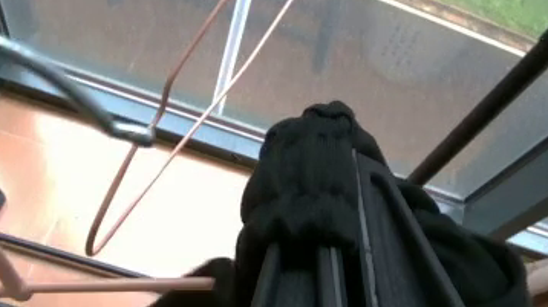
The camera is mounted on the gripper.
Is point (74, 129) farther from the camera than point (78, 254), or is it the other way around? Point (74, 129).
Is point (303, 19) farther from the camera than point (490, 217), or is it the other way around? Point (490, 217).
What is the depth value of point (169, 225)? About 4.5 feet.
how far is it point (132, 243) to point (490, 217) About 3.4 feet.
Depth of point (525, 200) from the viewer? About 4.4 feet.
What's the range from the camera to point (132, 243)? About 4.4 feet.
